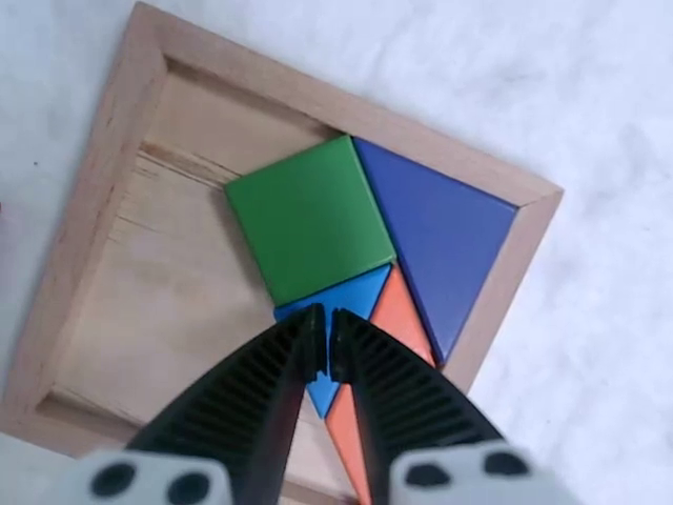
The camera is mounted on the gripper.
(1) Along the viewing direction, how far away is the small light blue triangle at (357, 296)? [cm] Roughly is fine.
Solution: about 13 cm
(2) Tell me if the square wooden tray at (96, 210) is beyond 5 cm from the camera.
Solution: yes
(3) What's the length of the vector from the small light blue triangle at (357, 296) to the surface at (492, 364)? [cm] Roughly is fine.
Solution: about 5 cm
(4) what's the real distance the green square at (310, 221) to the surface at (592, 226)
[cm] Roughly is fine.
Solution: about 8 cm
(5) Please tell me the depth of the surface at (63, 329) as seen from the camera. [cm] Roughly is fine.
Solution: about 13 cm
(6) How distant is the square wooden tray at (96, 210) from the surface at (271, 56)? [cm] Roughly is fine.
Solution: about 6 cm
